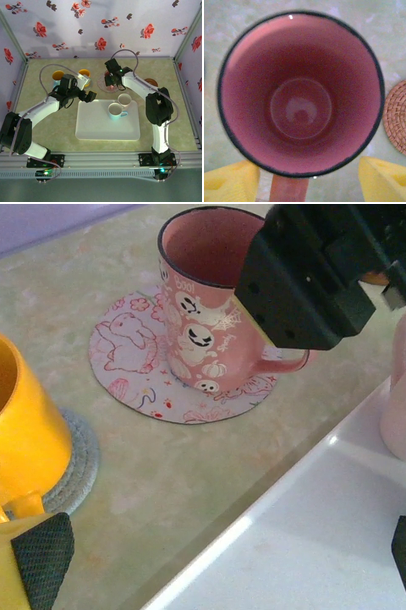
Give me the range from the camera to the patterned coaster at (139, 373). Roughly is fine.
roughly 12 inches

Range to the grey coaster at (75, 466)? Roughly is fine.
roughly 10 inches

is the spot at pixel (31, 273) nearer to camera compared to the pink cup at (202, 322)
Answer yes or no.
no

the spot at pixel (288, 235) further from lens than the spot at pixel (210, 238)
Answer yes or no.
no

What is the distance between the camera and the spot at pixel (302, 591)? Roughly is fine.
roughly 9 inches

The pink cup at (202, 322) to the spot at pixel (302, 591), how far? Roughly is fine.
roughly 8 inches

